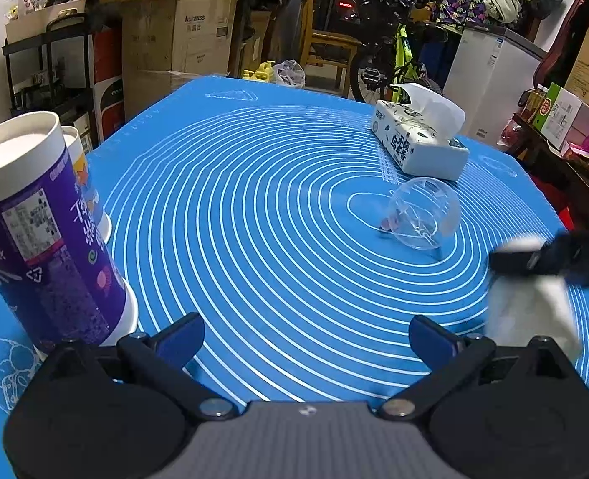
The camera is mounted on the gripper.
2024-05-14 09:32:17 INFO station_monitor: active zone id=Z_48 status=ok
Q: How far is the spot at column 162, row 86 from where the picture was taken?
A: about 86.6cm
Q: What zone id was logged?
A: The logged zone id is Z_48.
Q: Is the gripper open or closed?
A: It is open
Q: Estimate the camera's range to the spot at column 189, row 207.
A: about 25.2cm
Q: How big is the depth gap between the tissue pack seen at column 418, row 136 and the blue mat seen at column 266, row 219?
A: about 7.7cm
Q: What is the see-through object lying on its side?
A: A clear cup
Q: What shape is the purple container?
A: A cylinder
